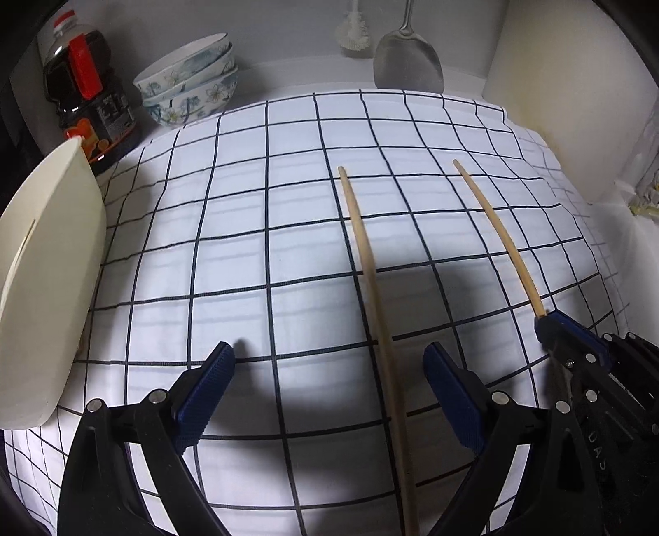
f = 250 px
Is point (304, 301) or the checked cloth at pixel (255, 230) the nearer one? Return JSON.
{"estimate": "point (304, 301)"}
Is point (223, 302) or point (295, 74) the nearer one? Return JSON.
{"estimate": "point (223, 302)"}
Is point (492, 187) or point (499, 418) the nearer one? Return JSON.
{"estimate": "point (499, 418)"}
Is point (152, 224) or point (364, 70) the nearer one? Return JSON.
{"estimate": "point (152, 224)"}
What is the Euclidean distance between the checked cloth at pixel (255, 230) and point (295, 74) (centimeters)? Return JSON.
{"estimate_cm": 27.4}
Between point (152, 224) and point (364, 70), how far is it (centimeters)? Return JSON.
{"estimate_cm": 33.2}
